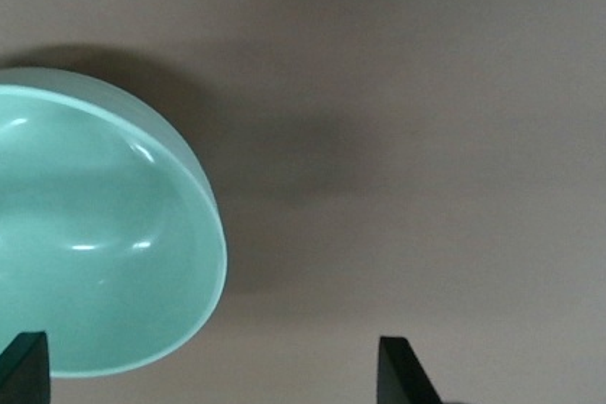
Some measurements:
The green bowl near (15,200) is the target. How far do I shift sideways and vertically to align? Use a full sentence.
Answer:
The end effector points straight at the green bowl after shifting 0.09 meters left and 0.03 meters up.
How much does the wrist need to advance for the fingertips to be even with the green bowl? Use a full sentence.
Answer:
Only counting the approach direction, the green bowl is forward of the fingertip plane by 0.08 meters.
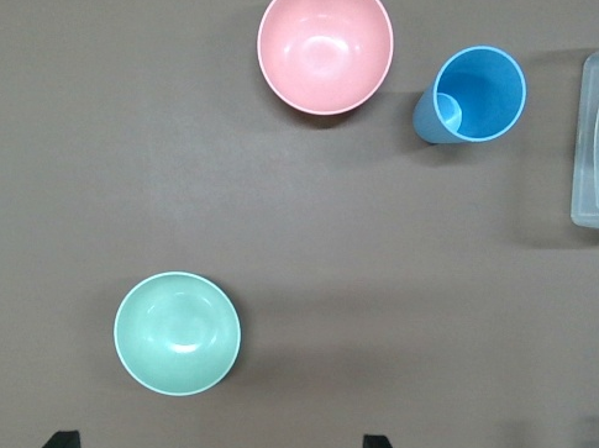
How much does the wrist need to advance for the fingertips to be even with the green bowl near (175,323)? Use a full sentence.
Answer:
Only counting the approach direction, the green bowl is forward of the fingertip plane by 0.39 meters.
